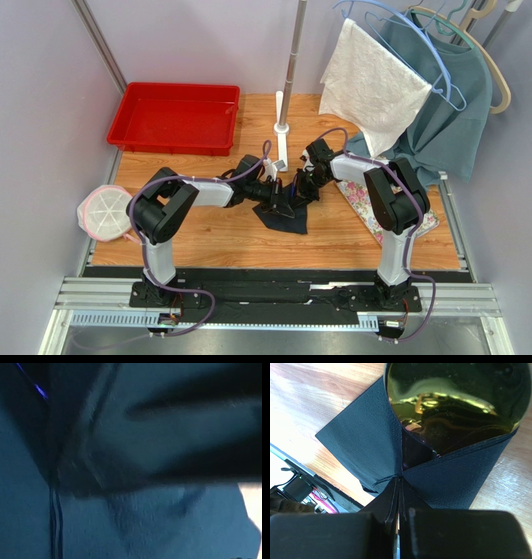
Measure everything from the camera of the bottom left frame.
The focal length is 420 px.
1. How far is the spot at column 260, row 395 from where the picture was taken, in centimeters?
Around 9.2 centimeters.
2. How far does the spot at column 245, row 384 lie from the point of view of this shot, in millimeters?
Somewhere near 98 millimeters.
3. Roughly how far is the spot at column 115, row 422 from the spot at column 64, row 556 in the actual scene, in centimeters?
Around 5.5 centimeters, point to point.
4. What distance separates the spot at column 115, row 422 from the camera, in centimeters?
Maybe 11.4 centimeters.
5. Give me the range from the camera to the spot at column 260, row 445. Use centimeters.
Looks like 10.7 centimeters.
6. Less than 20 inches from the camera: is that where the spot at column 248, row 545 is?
yep
